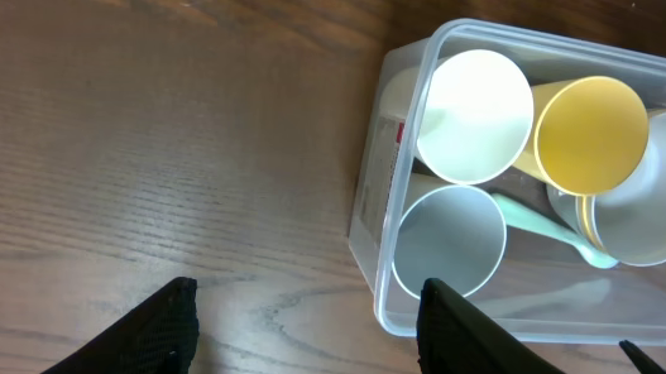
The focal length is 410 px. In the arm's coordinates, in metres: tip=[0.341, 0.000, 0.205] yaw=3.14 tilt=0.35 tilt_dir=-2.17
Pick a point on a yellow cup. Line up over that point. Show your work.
Yellow cup: at (585, 147)
Spot straight below the gripper: (242, 151)
Offset right in the image: about 0.224 m
Offset up in the image: about 0.009 m
Image right, in the arm's axes = (cos(yaw), sin(yaw)) = (cos(3.14), sin(3.14)) = (-1.000, 0.002)
Image up, in the arm's axes = (-sin(yaw), cos(yaw)) = (-0.002, -1.000)
Move = offset right * image right + offset up * image up = 0.224 * (-1.000, 0.002) + 0.009 * (-0.002, -1.000) = (-0.224, -0.009) m
Goal = tip + move = (0.341, 0.000) + (-0.224, -0.009) = (0.117, -0.009) m
Length of the move = sqrt((-0.224)^2 + (-0.009)^2) = 0.224 m
Already lined up (within 0.02 m)? 0.224 >= 0.02, so no
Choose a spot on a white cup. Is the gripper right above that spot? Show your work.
White cup: at (451, 240)
Spot straight below the gripper: (242, 151)
Offset right in the image: about 0.141 m
Offset up in the image: about -0.058 m
Image right, in the arm's axes = (cos(yaw), sin(yaw)) = (cos(3.14), sin(3.14)) = (-1.000, 0.002)
Image up, in the arm's axes = (-sin(yaw), cos(yaw)) = (-0.002, -1.000)
Move = offset right * image right + offset up * image up = 0.141 * (-1.000, 0.002) + (-0.058) * (-0.002, -1.000) = (-0.141, 0.058) m
Goal = tip + move = (0.341, 0.000) + (-0.141, 0.058) = (0.200, 0.058) m
Length of the move = sqrt((-0.141)^2 + 0.058^2) = 0.152 m
Lined up (within 0.02 m)? 0.152 >= 0.02, so no
